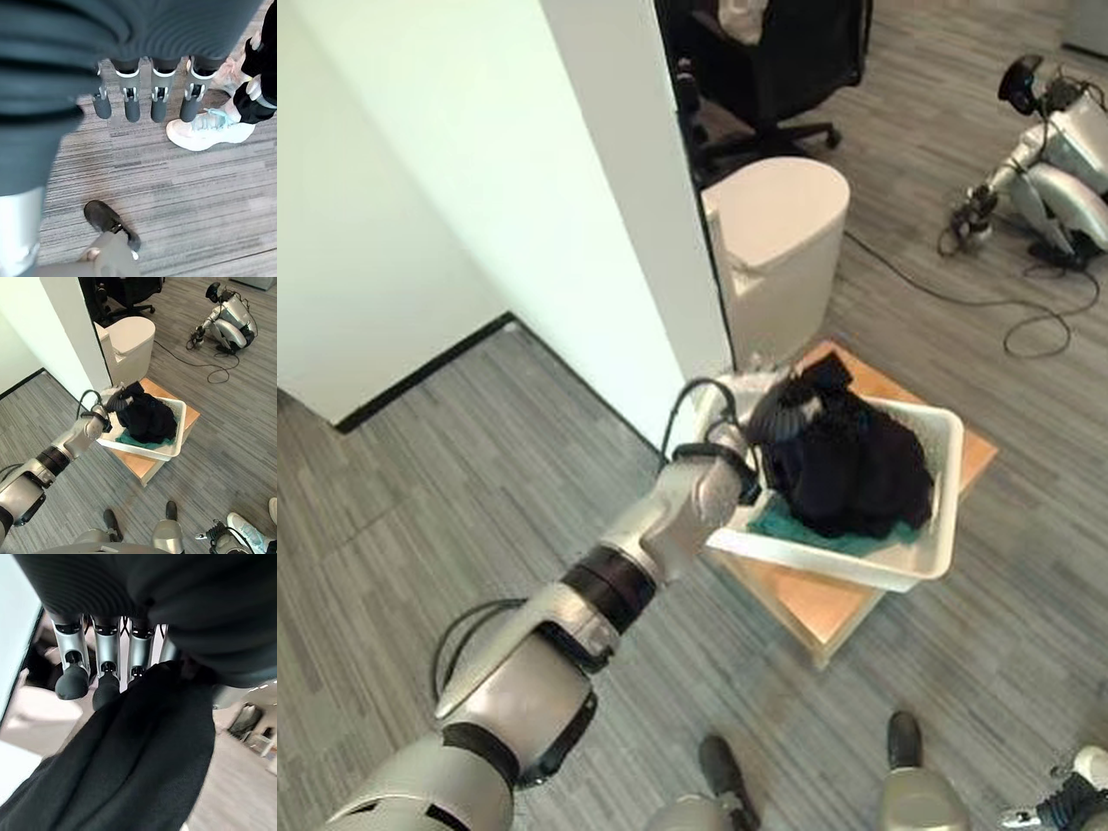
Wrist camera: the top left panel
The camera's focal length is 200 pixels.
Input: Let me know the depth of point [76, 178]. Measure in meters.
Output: 0.570 meters
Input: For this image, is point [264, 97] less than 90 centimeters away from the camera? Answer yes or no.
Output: Yes
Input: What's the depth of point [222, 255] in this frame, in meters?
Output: 0.520 meters
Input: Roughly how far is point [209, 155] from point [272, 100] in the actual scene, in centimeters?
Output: 24.8 centimeters
